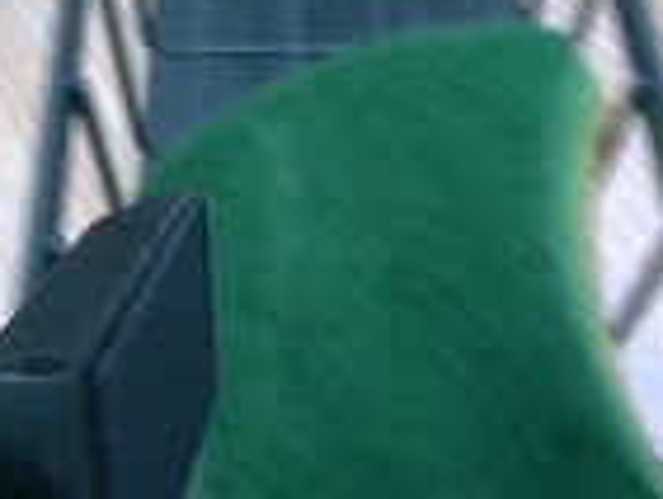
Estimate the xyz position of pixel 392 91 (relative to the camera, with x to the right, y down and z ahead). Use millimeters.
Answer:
(10, -24, 157)

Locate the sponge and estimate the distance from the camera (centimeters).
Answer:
(434, 374), 13.7 centimeters

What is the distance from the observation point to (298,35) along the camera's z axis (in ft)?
0.794

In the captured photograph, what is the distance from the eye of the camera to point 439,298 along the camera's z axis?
14.1 centimetres

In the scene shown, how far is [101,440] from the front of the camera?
0.239ft

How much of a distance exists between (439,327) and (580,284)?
20 mm

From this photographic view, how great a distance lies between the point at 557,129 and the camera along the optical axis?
0.485ft

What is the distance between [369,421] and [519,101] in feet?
0.172

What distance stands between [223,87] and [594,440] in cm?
14.3

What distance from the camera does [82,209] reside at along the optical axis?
0.254 m

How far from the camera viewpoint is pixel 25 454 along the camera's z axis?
7.2cm

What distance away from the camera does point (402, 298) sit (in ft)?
0.468

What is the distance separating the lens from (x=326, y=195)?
0.152 meters

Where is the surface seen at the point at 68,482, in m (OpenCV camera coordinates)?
(-0.018, 0.016, 0.072)

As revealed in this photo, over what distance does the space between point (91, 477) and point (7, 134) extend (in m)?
0.210
